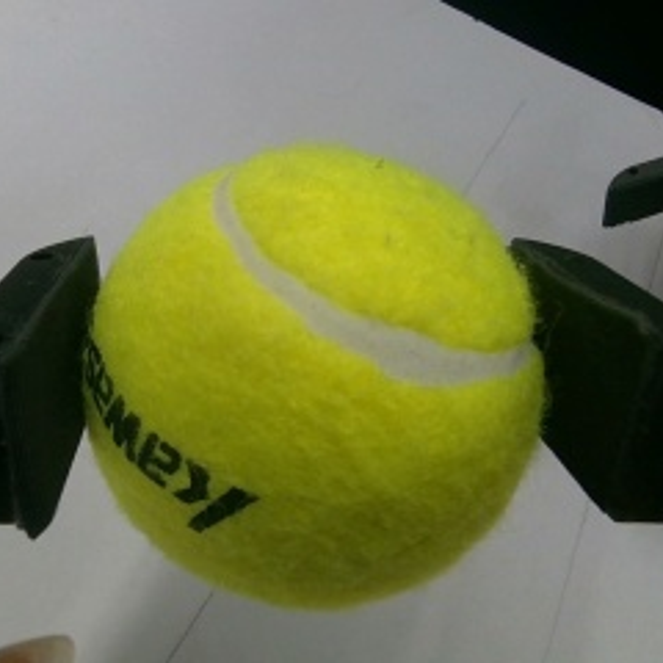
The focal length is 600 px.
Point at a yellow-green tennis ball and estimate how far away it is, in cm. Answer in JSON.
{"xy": [313, 366], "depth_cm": 6.9}
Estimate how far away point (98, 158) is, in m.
0.24
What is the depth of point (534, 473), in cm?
20.7
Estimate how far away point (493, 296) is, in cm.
7.8
